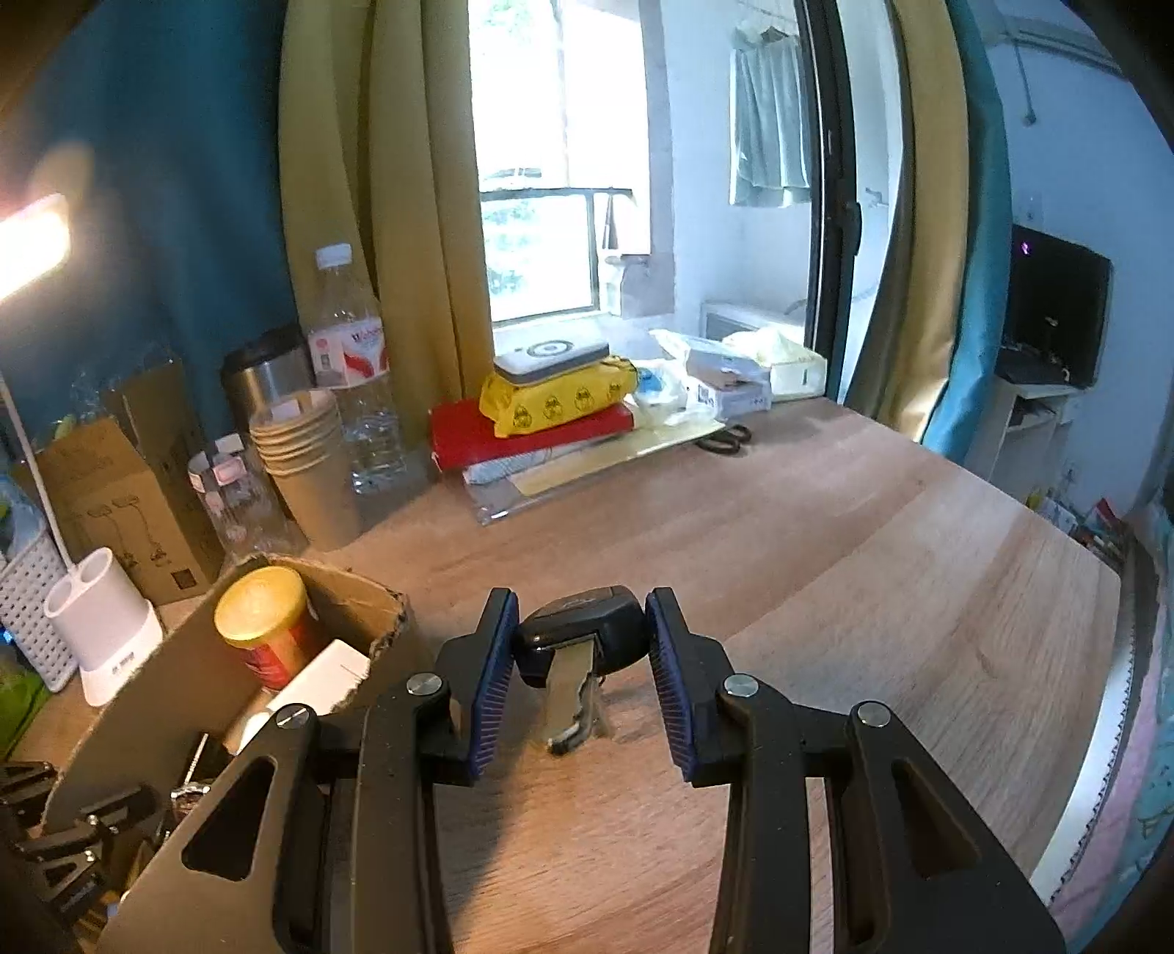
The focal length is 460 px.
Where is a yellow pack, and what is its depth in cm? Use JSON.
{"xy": [519, 409], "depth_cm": 36.7}
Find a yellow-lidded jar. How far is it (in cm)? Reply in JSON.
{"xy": [263, 617], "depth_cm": 17.2}
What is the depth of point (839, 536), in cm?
29.1
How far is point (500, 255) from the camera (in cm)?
198.7
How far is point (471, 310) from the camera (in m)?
0.411
